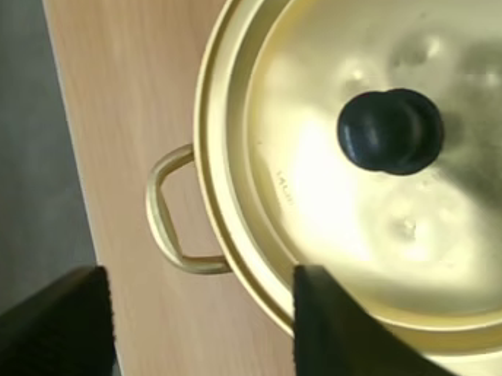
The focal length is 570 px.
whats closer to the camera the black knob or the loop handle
The black knob

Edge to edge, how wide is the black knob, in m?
0.034 m

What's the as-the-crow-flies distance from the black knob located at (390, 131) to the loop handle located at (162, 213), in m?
0.106 m

